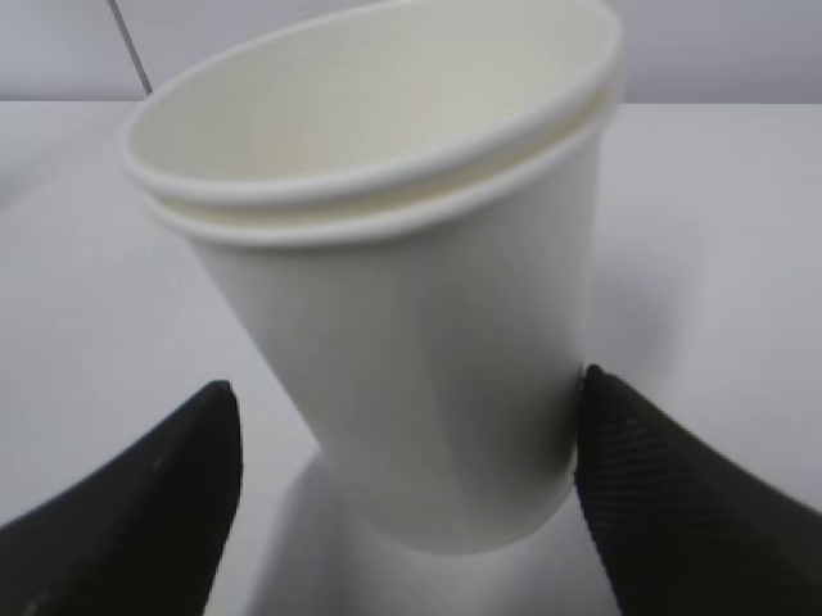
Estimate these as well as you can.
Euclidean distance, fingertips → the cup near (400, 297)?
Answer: The fingertips are 4.6 centimeters from the cup near (400, 297).
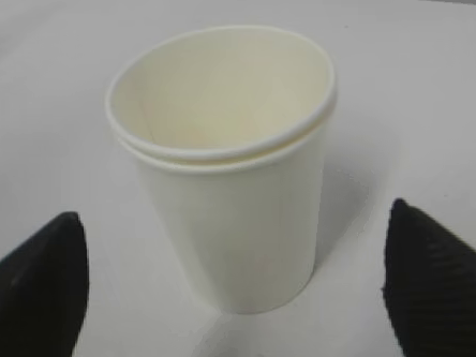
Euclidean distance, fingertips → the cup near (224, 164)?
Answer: The fingertips are 2.8 centimeters from the cup near (224, 164).
